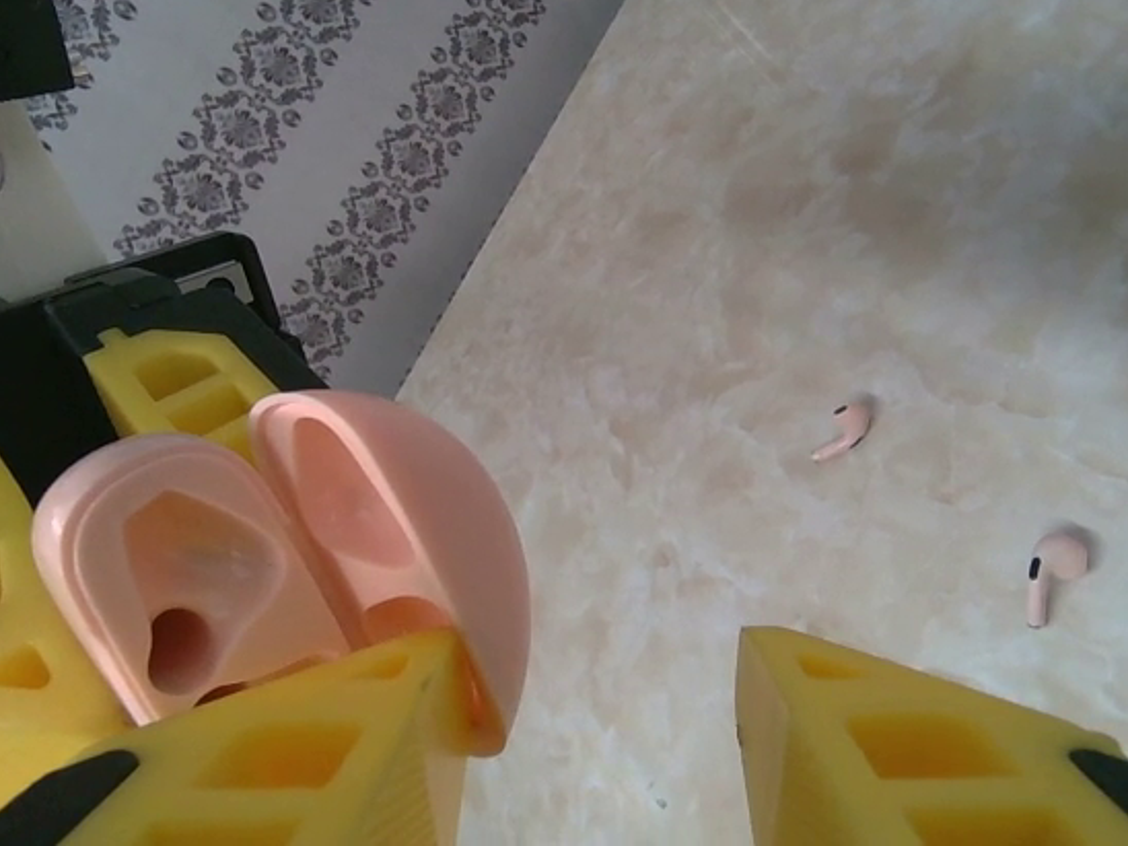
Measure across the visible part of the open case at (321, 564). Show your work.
Real span: about 5.0 cm
Edges: (34, 540), (526, 582)
Span in pixels = sqrt((526 - 34)^2 + (582 - 540)^2) = 494 px
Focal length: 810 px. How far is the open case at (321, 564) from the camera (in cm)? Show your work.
Depth = focal length * real span / span in pixels = 810 * 5.0 / 494 = 8.2 cm
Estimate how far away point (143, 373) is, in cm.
12.3
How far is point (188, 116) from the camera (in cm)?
62.7
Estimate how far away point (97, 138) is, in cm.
59.9
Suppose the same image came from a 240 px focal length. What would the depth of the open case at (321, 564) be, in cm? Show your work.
Depth = focal length * real span / span in pixels = 240 * 5.0 / 494 = 2.4 cm
